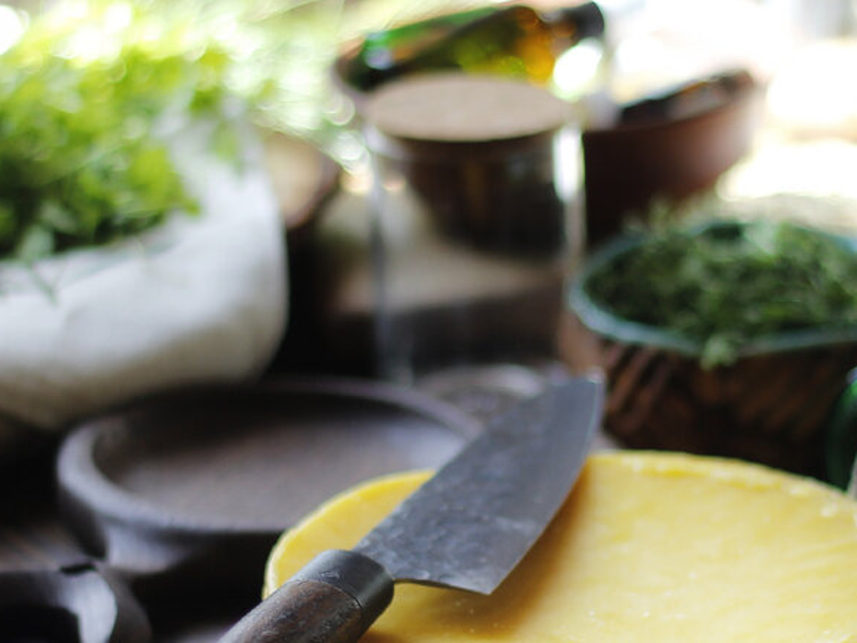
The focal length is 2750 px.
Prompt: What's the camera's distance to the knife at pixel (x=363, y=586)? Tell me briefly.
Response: 77cm.

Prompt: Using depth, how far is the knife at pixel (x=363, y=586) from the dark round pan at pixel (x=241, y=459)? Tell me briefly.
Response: Looks like 23cm.

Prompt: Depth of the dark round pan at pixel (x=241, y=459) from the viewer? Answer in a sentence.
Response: I'd say 100cm.

